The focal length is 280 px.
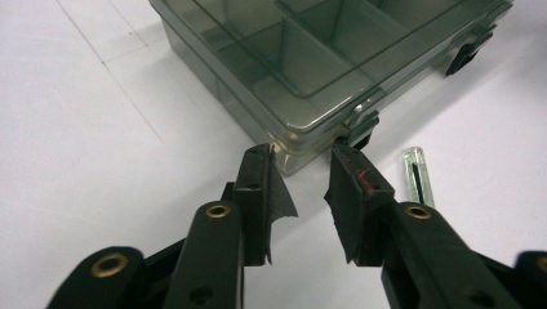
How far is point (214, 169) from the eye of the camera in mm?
152

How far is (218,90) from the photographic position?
16.2cm

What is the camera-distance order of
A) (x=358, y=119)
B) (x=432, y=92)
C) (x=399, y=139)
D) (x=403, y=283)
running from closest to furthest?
(x=403, y=283), (x=358, y=119), (x=399, y=139), (x=432, y=92)

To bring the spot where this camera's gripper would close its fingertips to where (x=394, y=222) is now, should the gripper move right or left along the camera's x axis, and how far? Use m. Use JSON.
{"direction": "right", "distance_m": 0.020}

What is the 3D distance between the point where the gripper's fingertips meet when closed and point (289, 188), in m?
0.039

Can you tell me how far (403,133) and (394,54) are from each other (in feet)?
0.189

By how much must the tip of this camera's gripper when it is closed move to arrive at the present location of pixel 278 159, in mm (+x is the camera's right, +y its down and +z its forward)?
(-8, -5, 29)

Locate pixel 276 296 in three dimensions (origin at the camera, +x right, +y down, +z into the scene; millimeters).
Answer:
(1, 64, 125)

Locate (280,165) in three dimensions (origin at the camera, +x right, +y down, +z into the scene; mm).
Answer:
(3, 6, 146)

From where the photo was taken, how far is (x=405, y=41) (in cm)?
13.9

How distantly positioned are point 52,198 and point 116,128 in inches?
1.87

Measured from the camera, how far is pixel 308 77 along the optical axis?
125 millimetres

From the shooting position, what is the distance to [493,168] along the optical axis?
167mm

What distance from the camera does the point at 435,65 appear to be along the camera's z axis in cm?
18.5

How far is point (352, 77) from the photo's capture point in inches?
4.95

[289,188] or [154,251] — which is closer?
[154,251]

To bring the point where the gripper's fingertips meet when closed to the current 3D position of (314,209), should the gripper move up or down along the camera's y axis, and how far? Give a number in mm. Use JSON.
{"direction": "down", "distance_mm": 21}

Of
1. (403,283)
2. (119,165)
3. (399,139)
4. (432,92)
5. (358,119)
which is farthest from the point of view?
(432,92)

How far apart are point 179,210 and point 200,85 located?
0.271 feet

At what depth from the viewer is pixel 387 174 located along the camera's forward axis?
0.159 metres

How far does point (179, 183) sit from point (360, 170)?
9.8 centimetres

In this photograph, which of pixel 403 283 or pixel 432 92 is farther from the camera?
pixel 432 92

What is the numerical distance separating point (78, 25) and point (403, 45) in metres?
0.214

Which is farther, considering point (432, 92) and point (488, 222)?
point (432, 92)

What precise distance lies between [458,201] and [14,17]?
311mm

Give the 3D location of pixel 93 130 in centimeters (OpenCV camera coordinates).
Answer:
(-10.2, -1.4, 15.7)

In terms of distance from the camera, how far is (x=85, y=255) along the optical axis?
126mm
